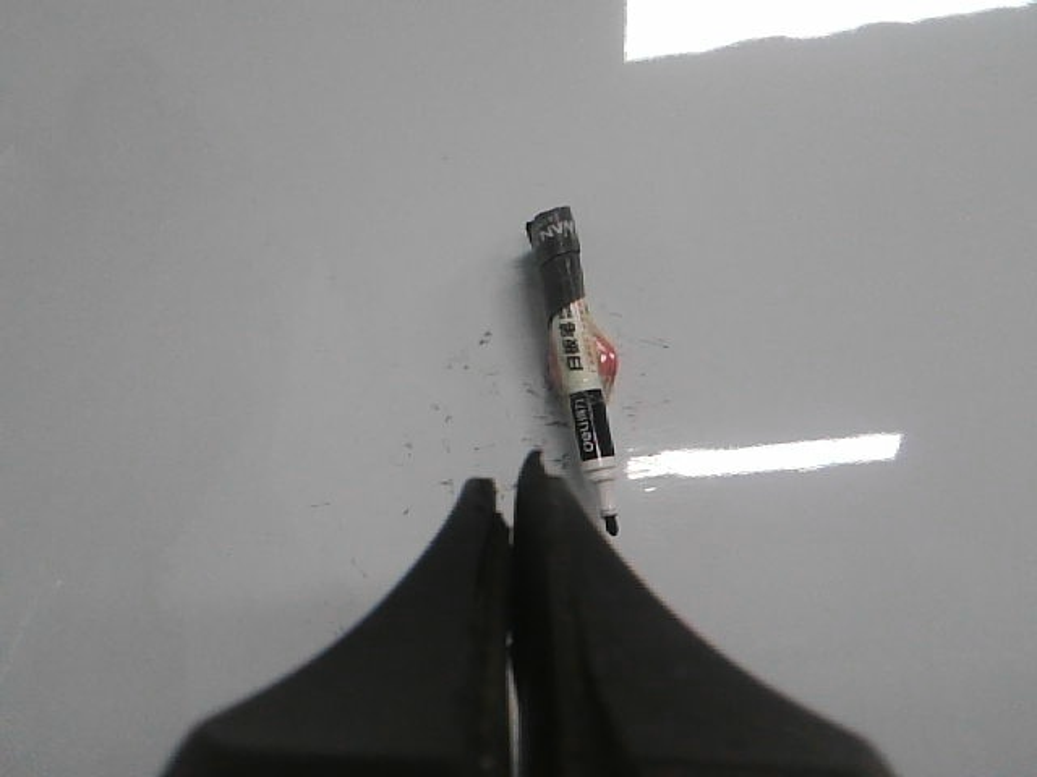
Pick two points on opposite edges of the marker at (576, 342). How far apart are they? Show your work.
Real size ≈ 11.2 cm
Edges: (537, 215), (616, 472)
Size in pixels = sqrt((616 - 537)^2 + (472 - 215)^2) = 269 px
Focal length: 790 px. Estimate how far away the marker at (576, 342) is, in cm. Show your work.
Depth = focal length * real size / size in pixels = 790 * 11.2 / 269 = 32.9 cm
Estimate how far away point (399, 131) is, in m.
0.38
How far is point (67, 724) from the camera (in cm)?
33.1
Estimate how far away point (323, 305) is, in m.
0.36
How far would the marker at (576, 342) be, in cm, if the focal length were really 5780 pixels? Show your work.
Depth = focal length * real size / size in pixels = 5780 * 11.2 / 269 = 240.7 cm
